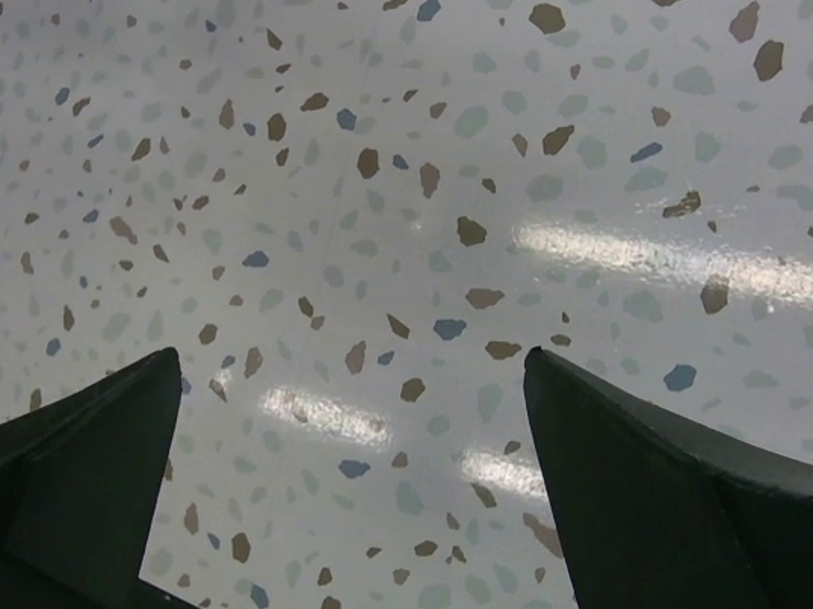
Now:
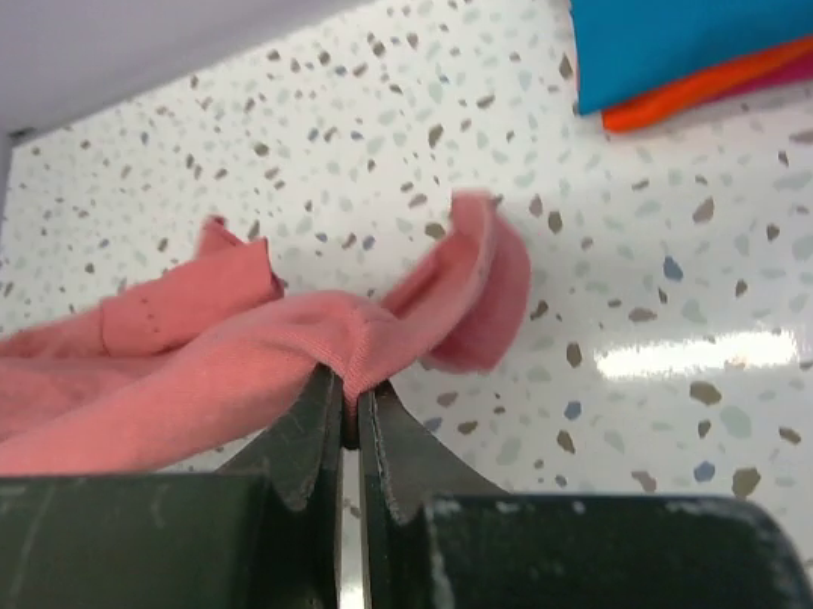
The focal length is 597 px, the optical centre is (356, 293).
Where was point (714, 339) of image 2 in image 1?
out of view
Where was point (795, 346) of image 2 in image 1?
out of view
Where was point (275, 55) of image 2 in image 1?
out of view
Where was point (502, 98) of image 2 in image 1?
out of view
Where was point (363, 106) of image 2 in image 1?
out of view
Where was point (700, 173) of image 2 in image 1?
out of view
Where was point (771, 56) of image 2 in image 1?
out of view
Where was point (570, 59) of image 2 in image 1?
out of view
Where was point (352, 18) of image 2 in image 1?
out of view
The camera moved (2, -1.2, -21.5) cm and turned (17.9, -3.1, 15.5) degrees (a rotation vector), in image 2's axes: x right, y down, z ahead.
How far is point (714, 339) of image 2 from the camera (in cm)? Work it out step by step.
In image 1: out of view, so can't triangulate
Depth: about 45.0 cm
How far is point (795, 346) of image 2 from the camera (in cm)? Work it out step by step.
In image 1: out of view, so can't triangulate
Depth: about 42.5 cm
